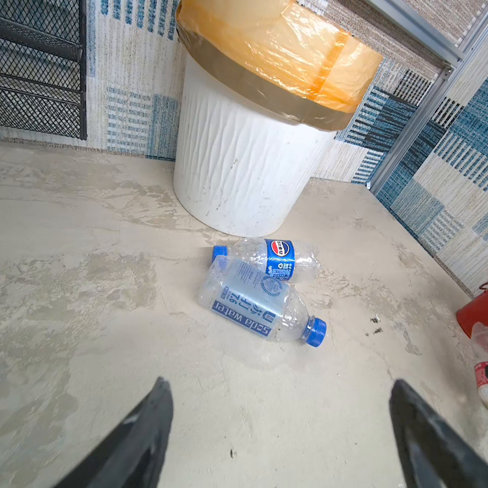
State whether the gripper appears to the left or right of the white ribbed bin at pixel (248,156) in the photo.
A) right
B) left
A
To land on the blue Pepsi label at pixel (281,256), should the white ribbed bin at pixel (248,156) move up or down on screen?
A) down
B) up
A
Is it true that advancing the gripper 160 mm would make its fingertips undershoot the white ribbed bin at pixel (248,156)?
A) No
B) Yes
B
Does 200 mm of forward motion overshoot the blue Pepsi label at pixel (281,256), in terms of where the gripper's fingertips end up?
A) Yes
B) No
B
